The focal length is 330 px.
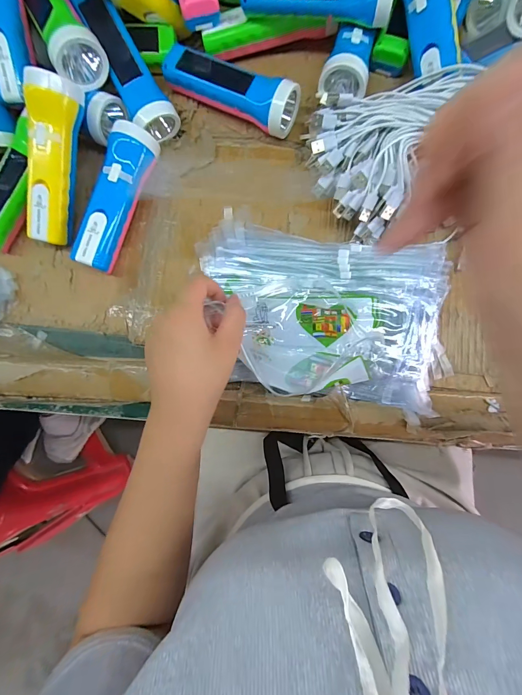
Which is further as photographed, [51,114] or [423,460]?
[423,460]

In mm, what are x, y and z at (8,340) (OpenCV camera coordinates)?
(-300, -9, 386)

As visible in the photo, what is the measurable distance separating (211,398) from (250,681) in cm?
15.6

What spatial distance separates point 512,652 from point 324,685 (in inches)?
3.36

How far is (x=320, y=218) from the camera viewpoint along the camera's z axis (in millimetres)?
381

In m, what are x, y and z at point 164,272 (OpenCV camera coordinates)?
(-0.115, -0.089, 0.385)

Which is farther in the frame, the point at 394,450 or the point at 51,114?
the point at 394,450

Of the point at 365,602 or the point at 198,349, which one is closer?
the point at 365,602

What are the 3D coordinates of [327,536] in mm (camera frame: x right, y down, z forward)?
(44, 125, 215)

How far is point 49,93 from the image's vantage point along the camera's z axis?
325 mm

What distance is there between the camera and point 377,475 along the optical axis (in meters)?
0.382

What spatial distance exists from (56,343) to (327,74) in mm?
434

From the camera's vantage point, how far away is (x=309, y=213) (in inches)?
15.15

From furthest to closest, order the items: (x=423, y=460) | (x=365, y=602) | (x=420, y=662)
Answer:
(x=423, y=460) → (x=365, y=602) → (x=420, y=662)

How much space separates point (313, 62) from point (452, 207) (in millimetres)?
403

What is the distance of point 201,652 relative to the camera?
0.537 ft

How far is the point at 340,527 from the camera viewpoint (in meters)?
0.220

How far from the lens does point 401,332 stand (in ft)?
1.120

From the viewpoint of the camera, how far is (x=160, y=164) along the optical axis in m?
0.394

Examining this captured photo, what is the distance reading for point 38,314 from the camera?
0.385m

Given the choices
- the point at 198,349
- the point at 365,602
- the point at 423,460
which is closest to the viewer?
the point at 365,602

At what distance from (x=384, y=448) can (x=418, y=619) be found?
29.6 cm

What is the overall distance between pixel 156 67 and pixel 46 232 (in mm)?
242
